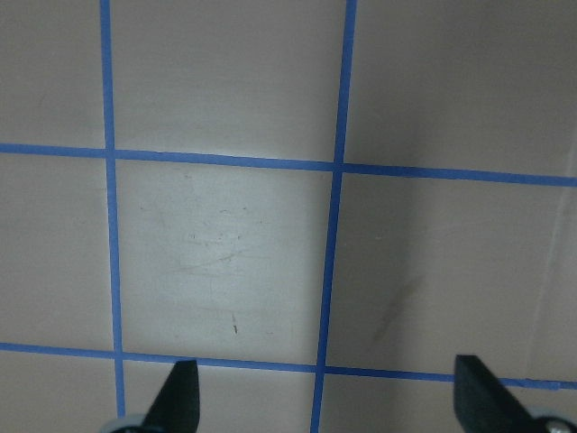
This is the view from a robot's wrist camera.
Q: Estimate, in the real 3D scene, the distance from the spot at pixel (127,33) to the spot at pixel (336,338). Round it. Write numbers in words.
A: Thirty-nine centimetres
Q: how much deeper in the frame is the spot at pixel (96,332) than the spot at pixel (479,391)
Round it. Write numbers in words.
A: Thirty-six centimetres
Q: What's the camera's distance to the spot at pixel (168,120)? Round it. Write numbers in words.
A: Forty-three centimetres
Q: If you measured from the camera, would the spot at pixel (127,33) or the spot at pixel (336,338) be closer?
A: The spot at pixel (127,33)
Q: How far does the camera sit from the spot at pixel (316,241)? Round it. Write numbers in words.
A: Forty-six centimetres
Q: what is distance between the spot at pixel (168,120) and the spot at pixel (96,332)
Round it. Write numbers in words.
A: Twenty-six centimetres
